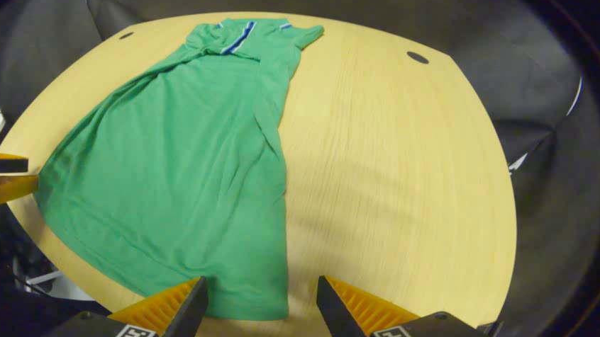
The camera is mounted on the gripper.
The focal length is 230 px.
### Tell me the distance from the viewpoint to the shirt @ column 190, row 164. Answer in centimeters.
20.0 cm

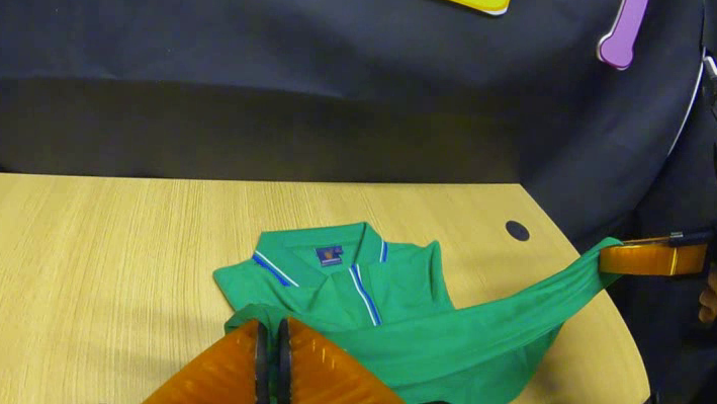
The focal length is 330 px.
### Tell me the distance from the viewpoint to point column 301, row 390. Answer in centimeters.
8.9 cm

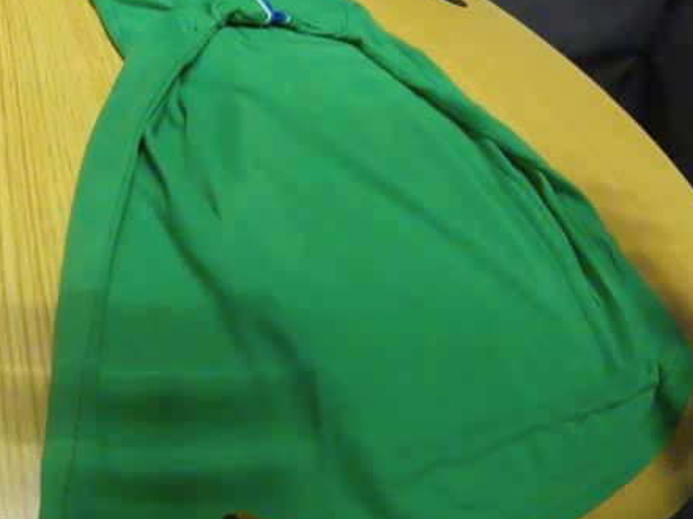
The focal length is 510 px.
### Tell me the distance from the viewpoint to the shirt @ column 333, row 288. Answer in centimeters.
19.0 cm

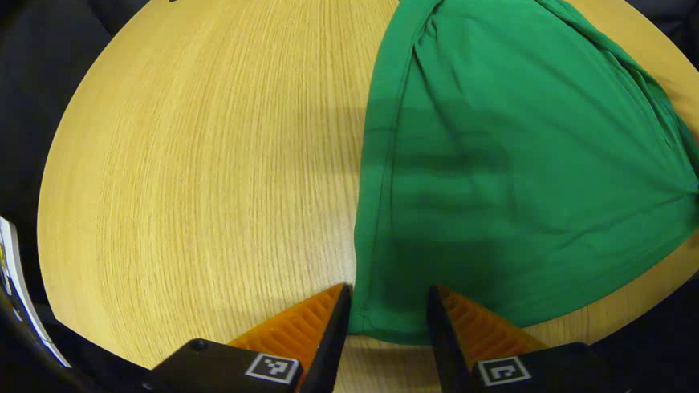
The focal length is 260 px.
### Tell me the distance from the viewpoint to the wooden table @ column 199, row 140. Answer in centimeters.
16.9 cm

